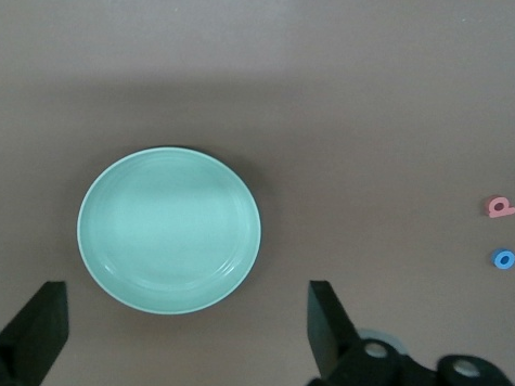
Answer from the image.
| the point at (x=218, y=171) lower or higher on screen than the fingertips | higher |
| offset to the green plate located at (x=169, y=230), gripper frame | 4.1 cm to the left, 7.5 cm down, 30.5 cm forward |
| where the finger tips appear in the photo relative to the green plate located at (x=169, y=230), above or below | below |
